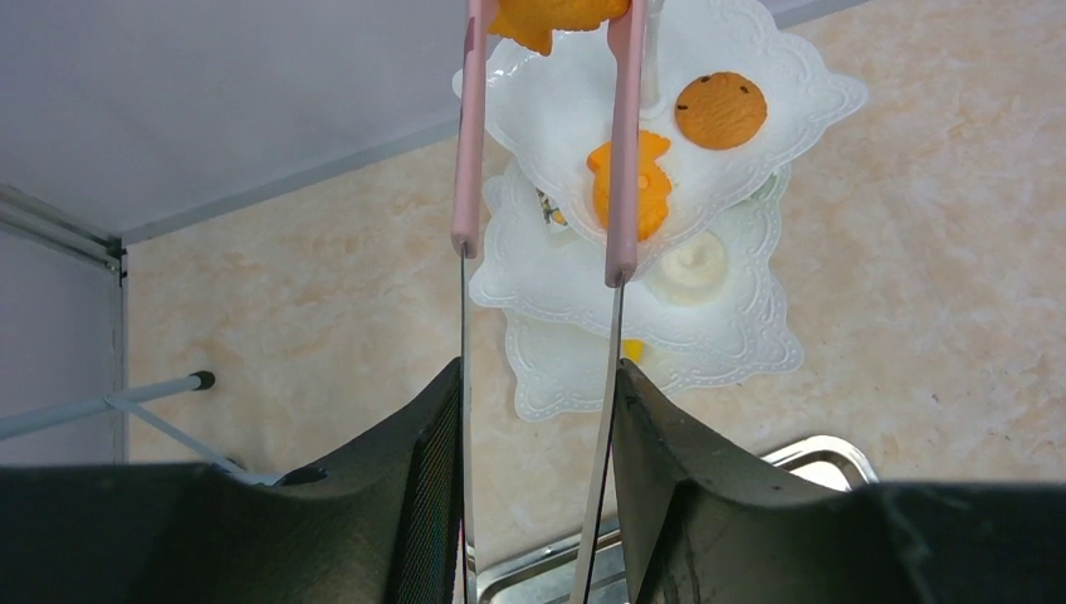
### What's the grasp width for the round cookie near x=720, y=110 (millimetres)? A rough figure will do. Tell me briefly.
Around 44 millimetres across.

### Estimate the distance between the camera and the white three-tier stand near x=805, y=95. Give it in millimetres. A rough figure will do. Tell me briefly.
Looks like 259 millimetres.

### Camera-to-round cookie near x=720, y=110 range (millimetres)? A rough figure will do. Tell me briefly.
262 millimetres or so.

